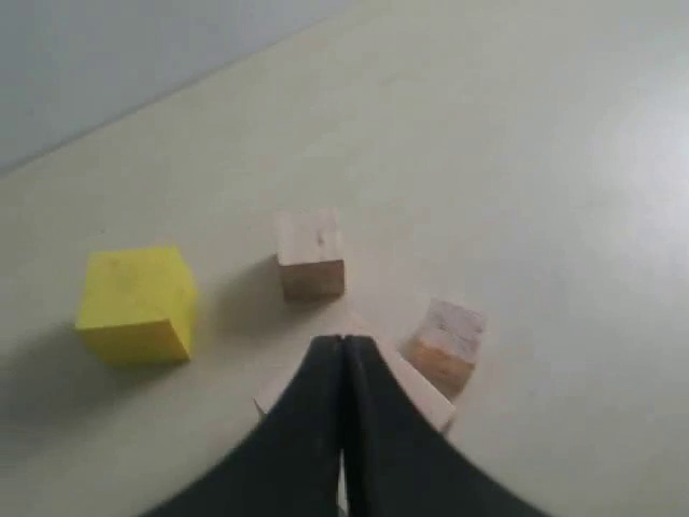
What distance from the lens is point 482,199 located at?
19.00 inches

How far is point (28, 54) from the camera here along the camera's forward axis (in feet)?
1.497

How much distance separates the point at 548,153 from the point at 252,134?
293mm

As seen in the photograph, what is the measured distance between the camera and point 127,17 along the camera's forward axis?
495mm

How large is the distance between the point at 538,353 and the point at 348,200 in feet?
0.667

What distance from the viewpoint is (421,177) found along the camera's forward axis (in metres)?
0.499

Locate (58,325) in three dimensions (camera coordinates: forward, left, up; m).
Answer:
(0.406, 0.215, -0.069)

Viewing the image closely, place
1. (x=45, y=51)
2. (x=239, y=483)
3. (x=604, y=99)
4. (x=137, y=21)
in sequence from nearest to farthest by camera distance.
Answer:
(x=239, y=483), (x=45, y=51), (x=137, y=21), (x=604, y=99)

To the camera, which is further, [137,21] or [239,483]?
[137,21]

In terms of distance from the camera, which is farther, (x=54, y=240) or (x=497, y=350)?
(x=54, y=240)

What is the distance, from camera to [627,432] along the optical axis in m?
0.357

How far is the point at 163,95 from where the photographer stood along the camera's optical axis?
1.868 feet

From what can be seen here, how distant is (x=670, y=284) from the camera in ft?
1.404

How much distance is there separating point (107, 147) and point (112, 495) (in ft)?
1.065

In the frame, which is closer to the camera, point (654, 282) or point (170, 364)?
point (170, 364)

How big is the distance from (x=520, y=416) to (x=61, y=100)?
477 millimetres

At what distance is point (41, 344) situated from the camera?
397 millimetres

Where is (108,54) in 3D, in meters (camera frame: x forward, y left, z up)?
(0.504, 0.220, 0.170)

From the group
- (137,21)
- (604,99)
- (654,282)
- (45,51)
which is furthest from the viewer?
(604,99)

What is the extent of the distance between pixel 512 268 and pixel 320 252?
16.5 cm

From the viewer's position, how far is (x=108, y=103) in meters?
0.534

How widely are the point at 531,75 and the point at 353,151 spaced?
9.11 inches

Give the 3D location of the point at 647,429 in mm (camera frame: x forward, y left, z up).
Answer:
(359, -205, -131)
